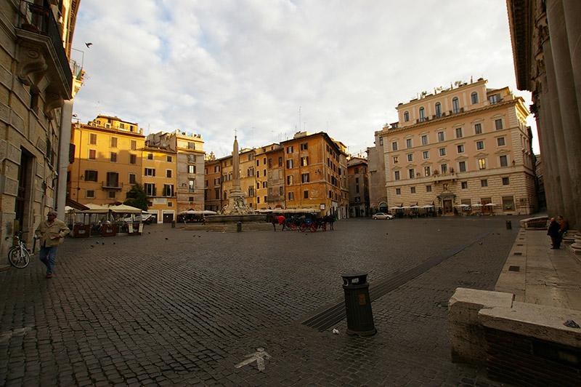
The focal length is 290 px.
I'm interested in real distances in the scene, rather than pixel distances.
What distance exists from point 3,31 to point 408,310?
12006 millimetres

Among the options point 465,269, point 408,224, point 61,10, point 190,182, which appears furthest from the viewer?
point 190,182

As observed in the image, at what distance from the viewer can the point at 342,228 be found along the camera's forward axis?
26.9m

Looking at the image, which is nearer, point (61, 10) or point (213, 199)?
point (61, 10)

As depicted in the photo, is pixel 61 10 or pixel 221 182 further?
pixel 221 182

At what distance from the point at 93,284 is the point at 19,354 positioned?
351cm

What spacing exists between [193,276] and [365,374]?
17.9 ft

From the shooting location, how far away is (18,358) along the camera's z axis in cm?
317

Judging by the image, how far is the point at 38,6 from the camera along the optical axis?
30.4ft

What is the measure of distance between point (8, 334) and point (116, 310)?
4.14 ft

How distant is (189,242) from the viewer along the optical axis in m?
15.8

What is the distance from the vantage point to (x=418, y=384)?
258 cm

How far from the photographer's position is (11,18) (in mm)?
8531

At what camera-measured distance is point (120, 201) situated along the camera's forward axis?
44188 mm

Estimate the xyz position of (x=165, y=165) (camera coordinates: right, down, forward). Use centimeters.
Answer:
(-2163, -483, 5088)

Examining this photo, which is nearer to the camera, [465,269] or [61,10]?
[465,269]

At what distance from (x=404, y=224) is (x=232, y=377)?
96.3 ft

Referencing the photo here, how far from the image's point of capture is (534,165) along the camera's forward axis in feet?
173

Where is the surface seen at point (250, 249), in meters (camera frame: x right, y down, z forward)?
(-1.67, 2.34, 12.24)

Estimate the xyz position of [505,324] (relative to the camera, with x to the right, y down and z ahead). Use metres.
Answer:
(1.74, 1.06, 2.38)

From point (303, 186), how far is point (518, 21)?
1424 inches

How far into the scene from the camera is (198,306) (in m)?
4.94

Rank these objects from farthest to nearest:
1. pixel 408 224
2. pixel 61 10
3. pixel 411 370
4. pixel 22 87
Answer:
pixel 408 224 → pixel 61 10 → pixel 22 87 → pixel 411 370
